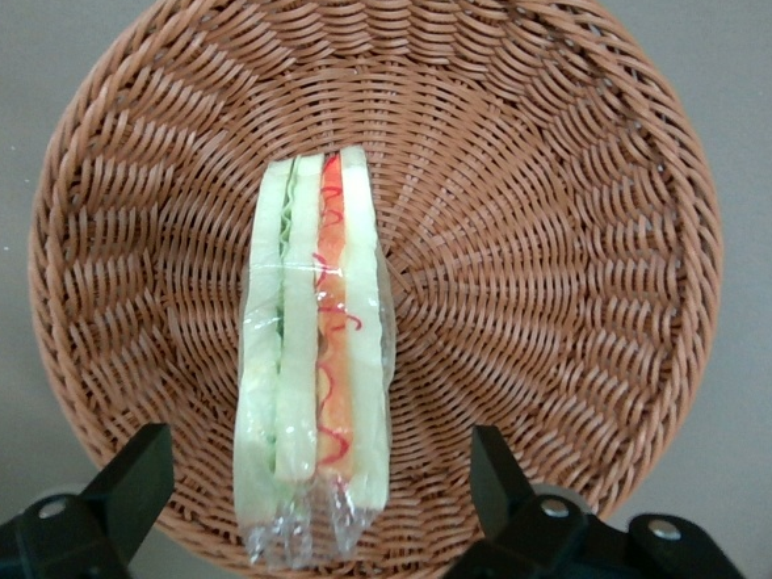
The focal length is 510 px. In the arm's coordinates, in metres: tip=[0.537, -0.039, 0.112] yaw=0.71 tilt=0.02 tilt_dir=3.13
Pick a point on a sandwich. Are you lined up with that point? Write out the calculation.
Sandwich: pixel (315, 342)
Going straight down, the gripper lands at: (325, 433)
Offset right in the image ≈ -0.004 m
Offset up in the image ≈ 0.025 m
Image right, in the arm's axes = (cos(yaw), sin(yaw)) = (cos(0.71), sin(0.71)) = (0.758, 0.652)
Image up, in the arm's axes = (-sin(yaw), cos(yaw)) = (-0.652, 0.758)
Move = offset right × image right + offset up × image up = -0.004 × (0.758, 0.652) + 0.025 × (-0.652, 0.758) = (-0.019, 0.016) m
Target = tip + move = (0.537, -0.039) + (-0.019, 0.016) = (0.518, -0.023) m
Length of the move = √((-0.019)² + 0.016²) = 0.025 m
Lined up (within 0.02 m)? 0.025 ≥ 0.02, so no
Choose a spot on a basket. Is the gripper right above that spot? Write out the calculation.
Basket: pixel (571, 210)
Going straight down, the gripper lands at: (325, 433)
Offset right in the image ≈ 0.116 m
Offset up in the image ≈ 0.065 m
Image right, in the arm's axes = (cos(yaw), sin(yaw)) = (cos(0.71), sin(0.71)) = (0.758, 0.652)
Image up, in the arm's axes = (-sin(yaw), cos(yaw)) = (-0.652, 0.758)
Move = offset right × image right + offset up × image up = 0.116 × (0.758, 0.652) + 0.065 × (-0.652, 0.758) = (0.046, 0.125) m
Target = tip + move = (0.537, -0.039) + (0.046, 0.125) = (0.583, 0.086) m
Length of the move = √(0.046² + 0.125²) = 0.133 m
Lined up (within 0.02 m)? 0.133 ≥ 0.02, so no
